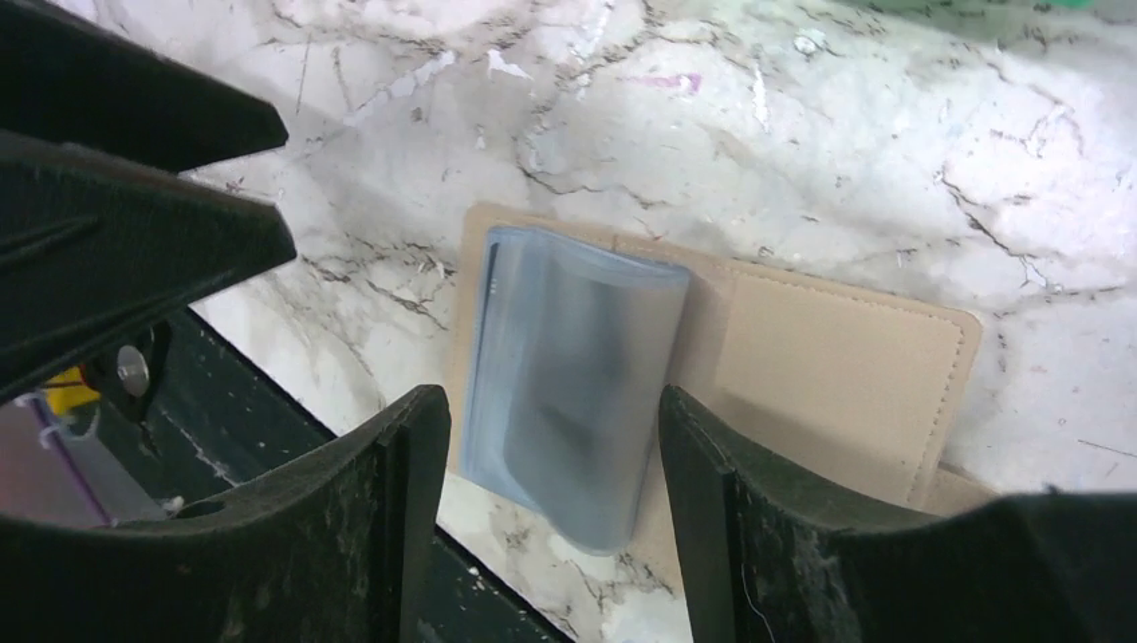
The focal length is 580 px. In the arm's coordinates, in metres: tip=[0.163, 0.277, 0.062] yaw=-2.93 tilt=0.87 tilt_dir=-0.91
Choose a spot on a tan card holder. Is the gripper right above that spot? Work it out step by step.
Tan card holder: at (826, 362)
Going straight down, the gripper lands at: (593, 380)
Offset right in the picture ≈ 0.062 m
Offset up in the picture ≈ 0.006 m
Picture right, in the arm's axes = (cos(yaw), sin(yaw)) = (cos(-2.93), sin(-2.93)) = (-0.978, -0.210)
Picture up, in the arm's axes = (-sin(yaw), cos(yaw)) = (0.210, -0.978)
Move = offset right · picture right + offset up · picture up = 0.062 · (-0.978, -0.210) + 0.006 · (0.210, -0.978) = (-0.059, -0.019) m
Goal = tip + move = (0.163, 0.277) + (-0.059, -0.019) = (0.104, 0.258) m
Distance to move = √((-0.059)² + (-0.019)²) = 0.062 m
Lined up (within 0.02 m)? 0.062 ≥ 0.02, so no
